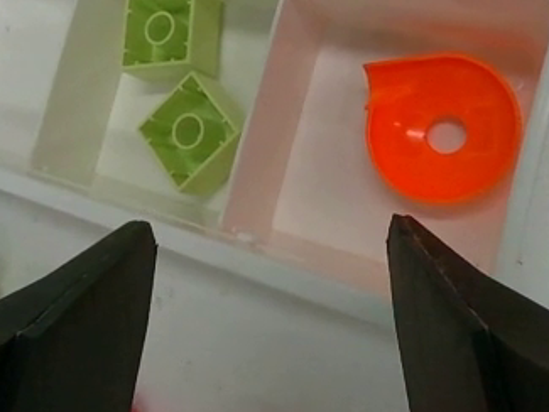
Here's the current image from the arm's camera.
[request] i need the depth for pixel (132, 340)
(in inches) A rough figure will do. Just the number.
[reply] 5
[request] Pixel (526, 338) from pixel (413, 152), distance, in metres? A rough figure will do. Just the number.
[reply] 0.14
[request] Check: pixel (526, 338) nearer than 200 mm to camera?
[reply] yes
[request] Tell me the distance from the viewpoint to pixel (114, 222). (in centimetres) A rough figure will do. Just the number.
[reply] 21
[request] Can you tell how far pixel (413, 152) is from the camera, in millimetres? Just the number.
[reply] 213
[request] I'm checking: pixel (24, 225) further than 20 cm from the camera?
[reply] yes
